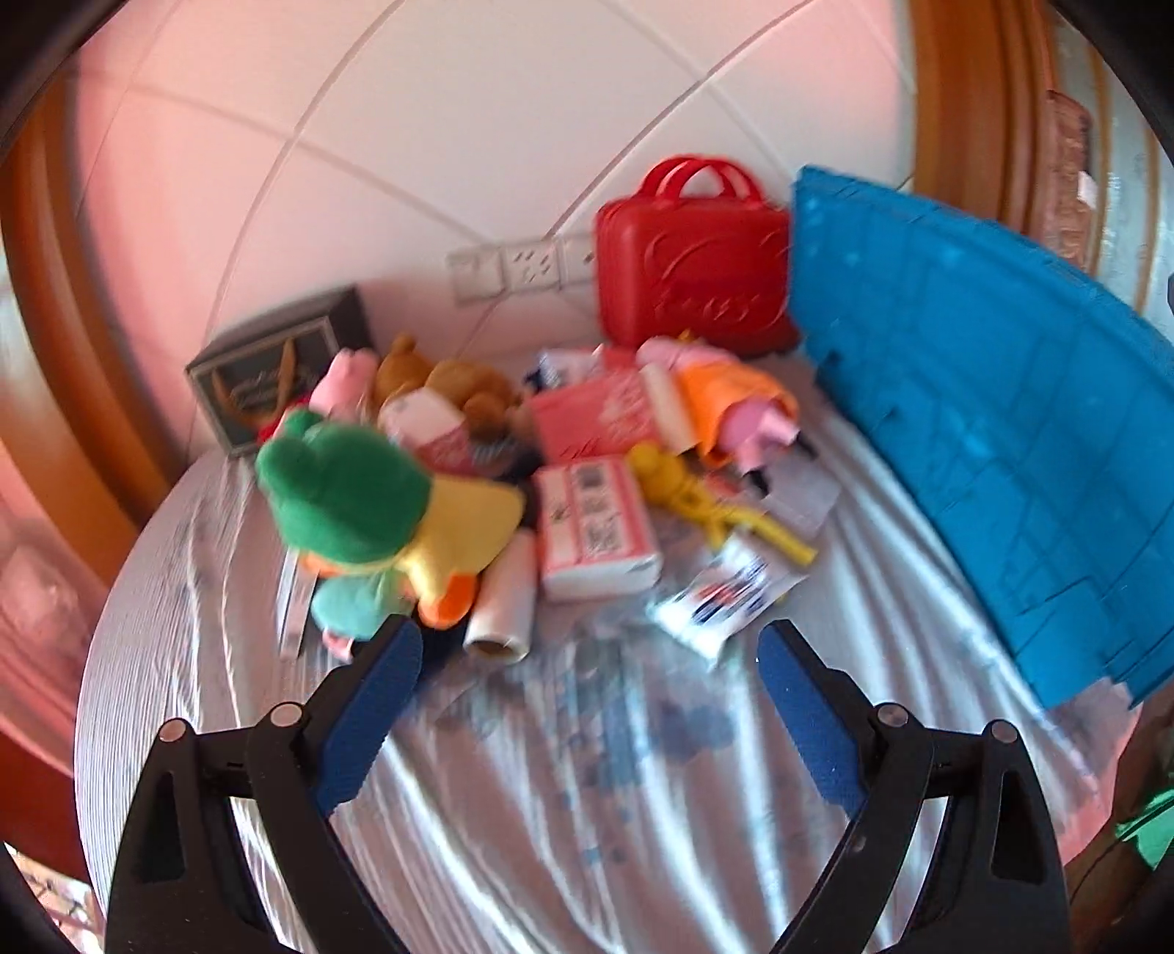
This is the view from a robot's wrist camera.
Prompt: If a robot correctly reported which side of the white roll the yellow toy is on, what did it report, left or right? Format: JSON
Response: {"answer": "right"}

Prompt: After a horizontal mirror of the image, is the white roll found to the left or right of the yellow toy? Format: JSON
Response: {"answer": "right"}

